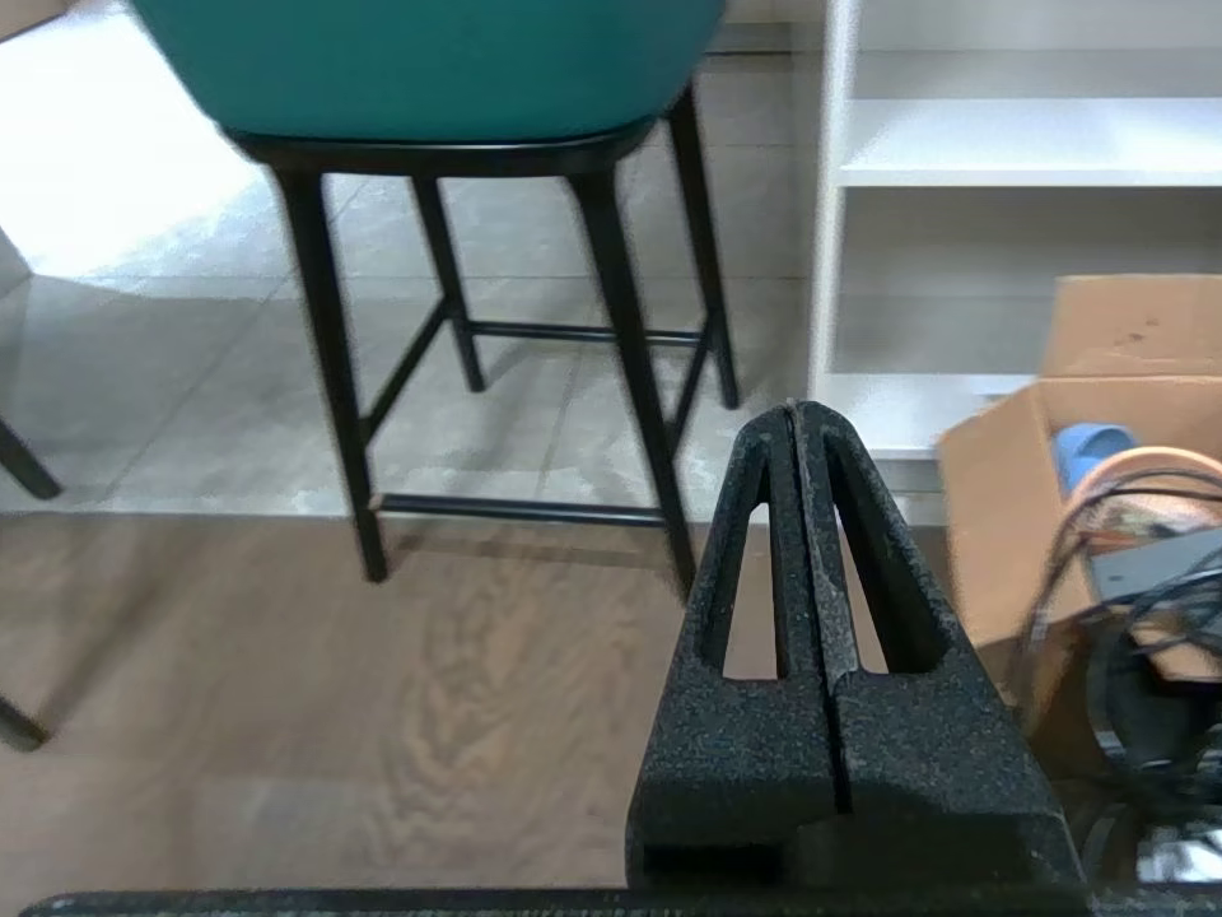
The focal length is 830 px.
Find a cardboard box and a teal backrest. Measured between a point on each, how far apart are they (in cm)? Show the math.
Cardboard box: pixel (1164, 341), depth ≈ 83.5 cm
Teal backrest: pixel (446, 71), depth ≈ 54.0 cm
Gap across the image ≈ 64.4 cm
Depth gap = 83.5 - 54.0 = 29.5 cm
Total distance = √(gap across the image² + depth gap²) = √(64.4² + 29.5²) = 70.8 cm
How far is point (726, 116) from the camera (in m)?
1.98
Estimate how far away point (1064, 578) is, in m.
0.70
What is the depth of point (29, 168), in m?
1.88
